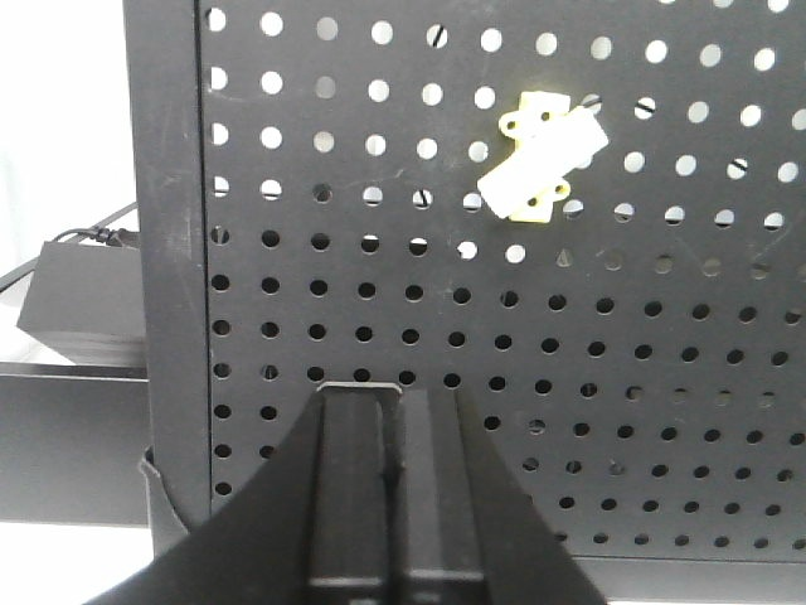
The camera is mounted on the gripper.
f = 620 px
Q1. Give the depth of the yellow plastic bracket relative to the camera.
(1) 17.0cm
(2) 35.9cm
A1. 1

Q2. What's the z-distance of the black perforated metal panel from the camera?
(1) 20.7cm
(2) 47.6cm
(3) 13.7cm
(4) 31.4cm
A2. 1

